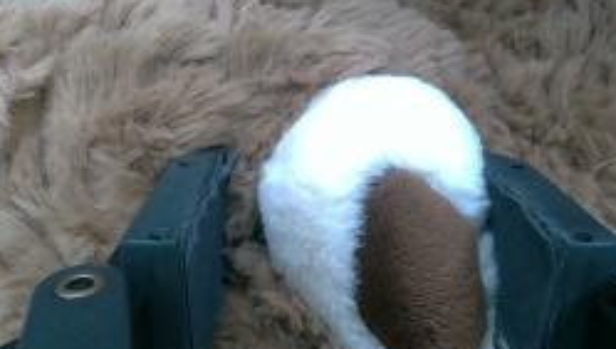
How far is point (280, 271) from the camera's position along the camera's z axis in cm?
8.5

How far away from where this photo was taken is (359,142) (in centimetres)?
8.1

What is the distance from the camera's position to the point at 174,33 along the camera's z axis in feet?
0.324

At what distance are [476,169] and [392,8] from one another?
0.138 feet

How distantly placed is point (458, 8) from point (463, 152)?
0.145ft

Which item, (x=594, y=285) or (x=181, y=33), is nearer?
(x=594, y=285)

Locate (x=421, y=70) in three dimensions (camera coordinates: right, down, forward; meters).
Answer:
(0.022, -0.020, 0.103)

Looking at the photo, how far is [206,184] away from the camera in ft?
0.267

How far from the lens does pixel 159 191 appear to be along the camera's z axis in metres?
0.078

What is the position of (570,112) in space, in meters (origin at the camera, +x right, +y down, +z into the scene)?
(0.051, -0.012, 0.106)

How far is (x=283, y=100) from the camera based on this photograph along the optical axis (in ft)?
0.319

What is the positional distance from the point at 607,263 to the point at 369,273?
1.18 inches

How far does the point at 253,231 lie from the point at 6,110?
4.9 centimetres

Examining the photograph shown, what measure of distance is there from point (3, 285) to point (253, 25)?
0.064m

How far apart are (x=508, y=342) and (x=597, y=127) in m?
0.052

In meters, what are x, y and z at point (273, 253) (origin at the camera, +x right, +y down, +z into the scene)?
(-0.006, 0.013, 0.086)

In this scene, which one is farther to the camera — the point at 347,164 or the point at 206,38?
the point at 206,38

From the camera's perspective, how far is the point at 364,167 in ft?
0.260

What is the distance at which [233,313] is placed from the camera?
8.3 cm

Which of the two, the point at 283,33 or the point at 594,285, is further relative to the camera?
the point at 283,33

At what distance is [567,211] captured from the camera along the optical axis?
0.240ft
